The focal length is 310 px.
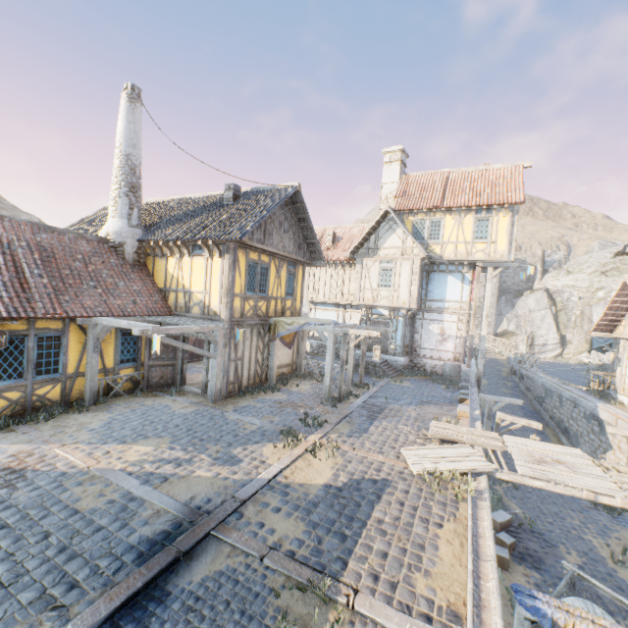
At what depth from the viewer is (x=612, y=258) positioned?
146 feet

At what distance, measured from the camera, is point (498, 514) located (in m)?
10.9

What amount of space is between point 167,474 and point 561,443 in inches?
801

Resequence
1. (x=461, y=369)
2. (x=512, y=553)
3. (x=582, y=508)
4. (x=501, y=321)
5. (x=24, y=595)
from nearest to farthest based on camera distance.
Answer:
(x=24, y=595), (x=512, y=553), (x=582, y=508), (x=461, y=369), (x=501, y=321)

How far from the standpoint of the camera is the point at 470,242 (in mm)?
17719

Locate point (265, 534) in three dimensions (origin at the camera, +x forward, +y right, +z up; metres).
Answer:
(5.29, -0.82, -3.71)

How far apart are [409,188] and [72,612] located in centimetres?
2201

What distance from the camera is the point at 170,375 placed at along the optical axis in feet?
40.7

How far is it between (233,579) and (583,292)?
56.4 metres

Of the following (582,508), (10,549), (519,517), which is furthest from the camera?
(582,508)

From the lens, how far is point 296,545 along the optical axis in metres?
5.11

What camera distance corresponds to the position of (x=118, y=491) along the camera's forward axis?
6.10 meters

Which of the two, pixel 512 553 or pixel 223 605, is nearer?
pixel 223 605

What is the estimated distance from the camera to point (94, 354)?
10.2 m

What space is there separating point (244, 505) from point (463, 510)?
172 inches

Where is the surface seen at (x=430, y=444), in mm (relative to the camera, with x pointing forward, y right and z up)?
(9227, 3417, -3820)

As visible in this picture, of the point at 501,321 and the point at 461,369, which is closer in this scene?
the point at 461,369

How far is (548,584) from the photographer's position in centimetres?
865

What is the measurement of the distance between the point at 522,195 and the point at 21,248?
70.4 feet

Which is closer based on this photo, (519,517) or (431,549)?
(431,549)

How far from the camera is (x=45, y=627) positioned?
142 inches

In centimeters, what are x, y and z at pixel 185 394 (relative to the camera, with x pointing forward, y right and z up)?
(1206, -492, -311)

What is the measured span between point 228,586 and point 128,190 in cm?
1368
